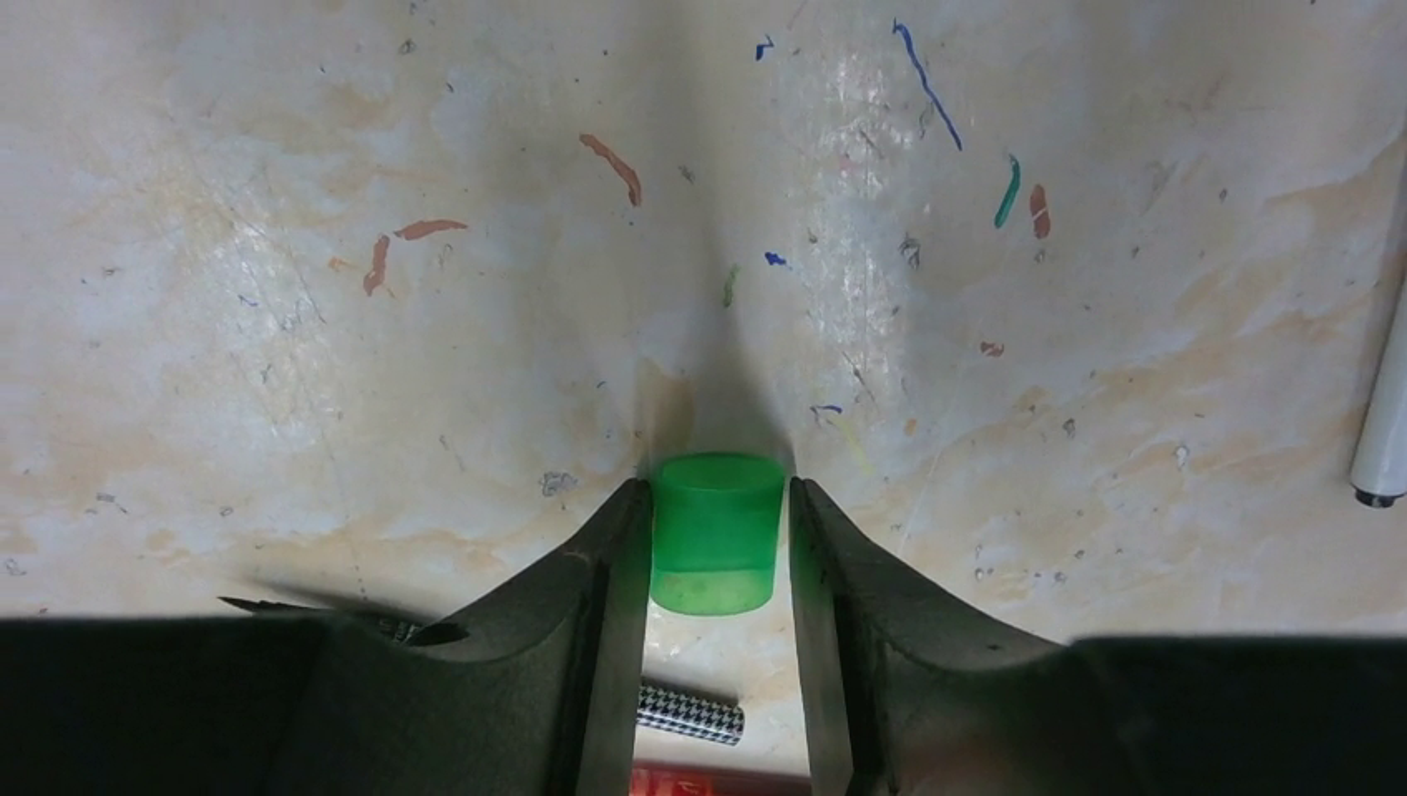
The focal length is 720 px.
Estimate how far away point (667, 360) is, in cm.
14.0
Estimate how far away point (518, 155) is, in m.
0.121
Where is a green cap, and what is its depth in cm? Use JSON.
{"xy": [719, 539], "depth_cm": 13.9}
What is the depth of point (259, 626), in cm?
3.4
